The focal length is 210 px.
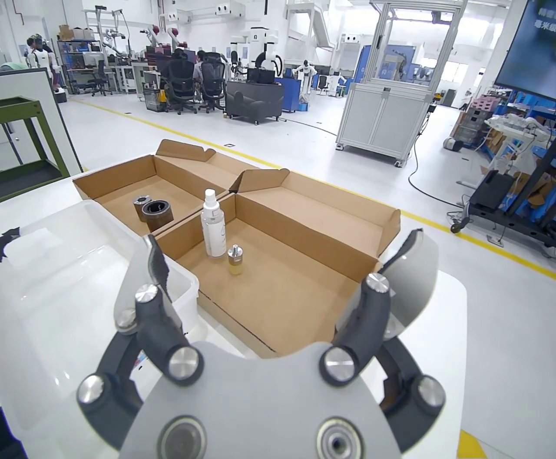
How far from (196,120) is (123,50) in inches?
139.91

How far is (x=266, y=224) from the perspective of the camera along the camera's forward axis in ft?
1.484

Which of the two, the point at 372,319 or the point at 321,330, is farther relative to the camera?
the point at 321,330

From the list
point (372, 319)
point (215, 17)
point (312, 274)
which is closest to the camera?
point (372, 319)

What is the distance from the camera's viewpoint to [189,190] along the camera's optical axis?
56.2 centimetres

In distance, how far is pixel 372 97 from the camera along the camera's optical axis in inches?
84.33

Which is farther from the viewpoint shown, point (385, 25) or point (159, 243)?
point (385, 25)

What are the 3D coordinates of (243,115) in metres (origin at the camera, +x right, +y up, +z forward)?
(-0.454, 1.644, 3.235)

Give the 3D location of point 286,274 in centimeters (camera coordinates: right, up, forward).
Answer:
(2.6, -10.0, 38.3)

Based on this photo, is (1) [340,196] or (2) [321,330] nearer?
(2) [321,330]

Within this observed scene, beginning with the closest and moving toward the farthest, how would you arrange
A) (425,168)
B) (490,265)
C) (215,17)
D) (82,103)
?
(490,265), (425,168), (82,103), (215,17)

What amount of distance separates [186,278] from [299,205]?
315 millimetres

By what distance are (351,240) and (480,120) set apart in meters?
4.363

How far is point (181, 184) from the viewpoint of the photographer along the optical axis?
0.570 metres

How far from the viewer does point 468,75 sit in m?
3.997

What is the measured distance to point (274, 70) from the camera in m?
3.083

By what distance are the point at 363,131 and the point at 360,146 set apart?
16.2 centimetres

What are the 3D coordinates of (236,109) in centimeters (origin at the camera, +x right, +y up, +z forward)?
(-55.9, 175.5, 324.5)

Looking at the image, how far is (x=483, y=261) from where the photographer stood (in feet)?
3.995

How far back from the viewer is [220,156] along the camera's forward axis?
2.473ft

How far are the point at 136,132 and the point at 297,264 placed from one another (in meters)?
3.107

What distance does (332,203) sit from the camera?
0.561 metres

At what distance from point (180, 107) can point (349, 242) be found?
4293 mm
